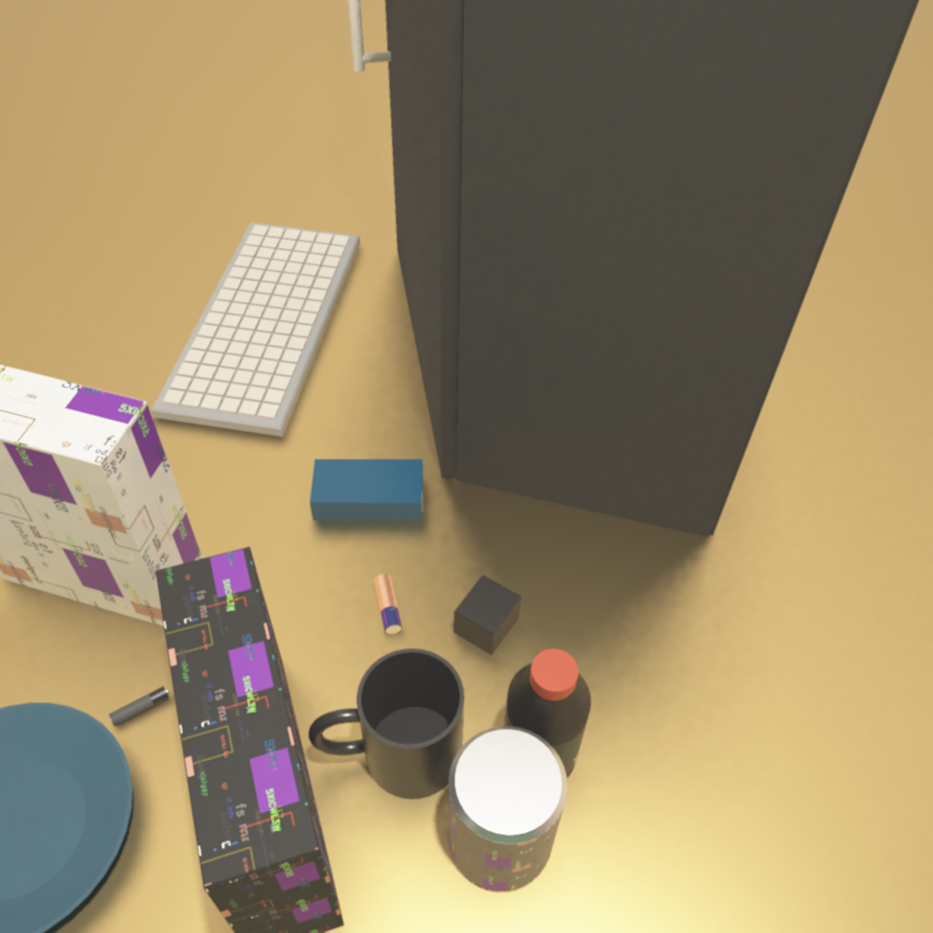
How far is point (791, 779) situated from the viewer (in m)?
0.699

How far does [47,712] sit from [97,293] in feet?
1.654

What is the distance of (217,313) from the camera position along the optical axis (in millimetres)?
985

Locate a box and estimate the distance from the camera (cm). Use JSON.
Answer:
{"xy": [87, 495], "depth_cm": 64.0}

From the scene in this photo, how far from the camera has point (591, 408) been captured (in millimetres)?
752

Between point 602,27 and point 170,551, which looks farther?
point 170,551

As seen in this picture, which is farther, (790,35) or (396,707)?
(396,707)

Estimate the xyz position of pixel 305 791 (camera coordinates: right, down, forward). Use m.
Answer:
(-0.090, 0.181, 0.525)

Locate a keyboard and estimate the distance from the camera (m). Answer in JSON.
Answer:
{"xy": [259, 331], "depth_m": 0.972}

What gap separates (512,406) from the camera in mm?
775

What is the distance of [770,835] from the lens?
0.673m

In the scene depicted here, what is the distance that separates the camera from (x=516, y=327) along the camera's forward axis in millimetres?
708

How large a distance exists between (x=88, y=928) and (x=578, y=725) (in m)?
0.354

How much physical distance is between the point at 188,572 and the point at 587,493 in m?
0.366

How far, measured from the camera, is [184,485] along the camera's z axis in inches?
33.95

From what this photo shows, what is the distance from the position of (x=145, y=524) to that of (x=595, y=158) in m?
0.401

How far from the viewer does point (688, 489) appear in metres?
0.795

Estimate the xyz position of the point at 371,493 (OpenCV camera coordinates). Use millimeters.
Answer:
(-83, 23, 828)
